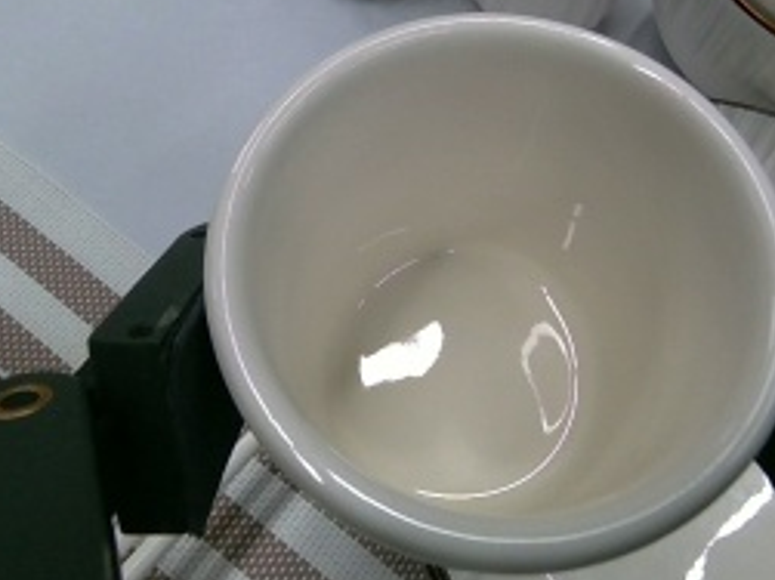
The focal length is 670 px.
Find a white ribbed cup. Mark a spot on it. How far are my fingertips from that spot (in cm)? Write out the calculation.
Where the fingertips would meet: pixel (473, 266), depth ≈ 11.4 cm
White ribbed cup: pixel (489, 236), depth ≈ 11.6 cm
Ahead = object depth - fingertip depth = 11.6 - 11.4 = 0.2 cm
Right of the fingertips ≈ 0.3 cm
Down from the fingertips ≈ -0.5 cm
Distance = sqrt(ahead^2 + right^2 + down^2) = sqrt(0.2^2 + 0.3^2 + (-0.5)^2) = 0.6 cm
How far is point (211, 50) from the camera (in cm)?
23.6
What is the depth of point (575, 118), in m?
0.092
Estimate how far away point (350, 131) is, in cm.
8.9
